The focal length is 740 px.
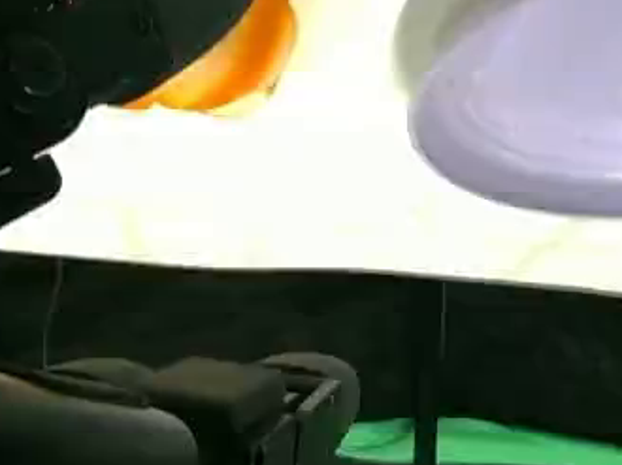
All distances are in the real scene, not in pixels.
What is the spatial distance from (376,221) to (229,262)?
0.444ft

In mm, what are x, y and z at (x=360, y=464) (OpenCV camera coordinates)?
(62, 297, 948)

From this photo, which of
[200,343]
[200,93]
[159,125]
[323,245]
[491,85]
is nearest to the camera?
[200,93]

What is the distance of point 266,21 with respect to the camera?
0.226m

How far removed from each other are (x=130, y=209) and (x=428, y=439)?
487 millimetres

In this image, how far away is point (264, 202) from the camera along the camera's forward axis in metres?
0.424

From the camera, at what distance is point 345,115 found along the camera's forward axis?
0.327m

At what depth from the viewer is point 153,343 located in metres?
0.821

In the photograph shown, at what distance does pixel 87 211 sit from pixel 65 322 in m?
0.439

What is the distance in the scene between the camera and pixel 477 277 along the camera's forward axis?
0.546m

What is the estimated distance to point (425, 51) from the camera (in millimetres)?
279

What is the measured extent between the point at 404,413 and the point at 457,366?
0.078m

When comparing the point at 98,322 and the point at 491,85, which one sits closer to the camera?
the point at 491,85

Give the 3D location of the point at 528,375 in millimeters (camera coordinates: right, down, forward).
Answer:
(237, 159, 845)

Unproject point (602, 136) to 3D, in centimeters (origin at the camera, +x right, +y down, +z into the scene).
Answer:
(11.8, -3.9, 32.1)

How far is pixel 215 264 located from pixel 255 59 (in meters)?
0.330

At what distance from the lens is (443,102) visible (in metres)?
0.279

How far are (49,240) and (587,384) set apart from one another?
62.5cm

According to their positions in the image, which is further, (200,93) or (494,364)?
(494,364)

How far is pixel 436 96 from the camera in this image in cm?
27.1

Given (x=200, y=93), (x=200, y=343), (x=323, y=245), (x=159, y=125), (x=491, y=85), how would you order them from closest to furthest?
(x=200, y=93) < (x=491, y=85) < (x=159, y=125) < (x=323, y=245) < (x=200, y=343)

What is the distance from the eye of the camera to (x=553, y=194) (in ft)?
1.116

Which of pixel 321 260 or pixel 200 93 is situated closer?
pixel 200 93
